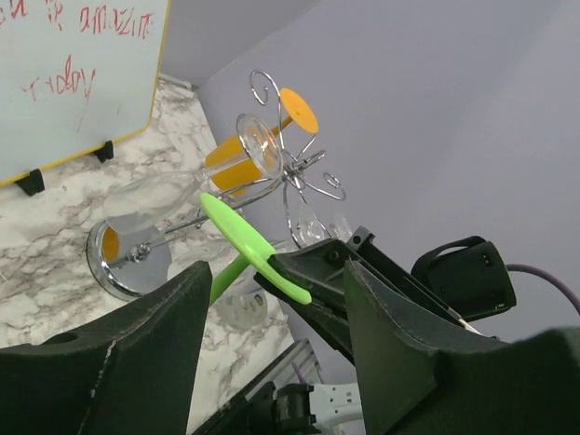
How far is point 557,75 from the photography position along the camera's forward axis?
0.672 m

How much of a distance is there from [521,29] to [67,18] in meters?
0.763

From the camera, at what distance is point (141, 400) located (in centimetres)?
7.9

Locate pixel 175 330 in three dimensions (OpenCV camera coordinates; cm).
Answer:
(-3.2, 3.1, 10.1)

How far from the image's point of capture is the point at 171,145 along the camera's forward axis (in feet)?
2.650

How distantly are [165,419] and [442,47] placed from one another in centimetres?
85.1

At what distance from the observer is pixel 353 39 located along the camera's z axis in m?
0.837

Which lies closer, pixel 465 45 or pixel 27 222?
pixel 27 222

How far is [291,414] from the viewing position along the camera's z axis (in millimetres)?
592

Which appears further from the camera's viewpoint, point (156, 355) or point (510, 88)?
point (510, 88)

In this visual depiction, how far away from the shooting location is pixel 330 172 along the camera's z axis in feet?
2.909

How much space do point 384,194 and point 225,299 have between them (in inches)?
16.52

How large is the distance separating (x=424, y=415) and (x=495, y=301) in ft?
0.856

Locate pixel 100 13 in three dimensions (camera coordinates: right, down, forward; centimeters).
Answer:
(-25.0, -26.8, 48.0)

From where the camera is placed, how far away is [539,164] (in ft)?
2.280

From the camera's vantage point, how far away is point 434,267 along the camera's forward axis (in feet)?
0.994

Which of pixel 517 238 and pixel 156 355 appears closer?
pixel 156 355

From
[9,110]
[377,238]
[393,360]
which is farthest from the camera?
[377,238]

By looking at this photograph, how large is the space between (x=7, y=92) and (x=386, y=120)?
2.225ft

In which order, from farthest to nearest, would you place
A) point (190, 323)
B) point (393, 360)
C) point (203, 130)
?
point (203, 130), point (190, 323), point (393, 360)

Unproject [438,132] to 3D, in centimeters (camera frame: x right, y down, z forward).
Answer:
(31.7, -18.0, 77.1)

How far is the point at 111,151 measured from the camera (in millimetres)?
616

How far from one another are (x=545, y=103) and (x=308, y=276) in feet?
2.374
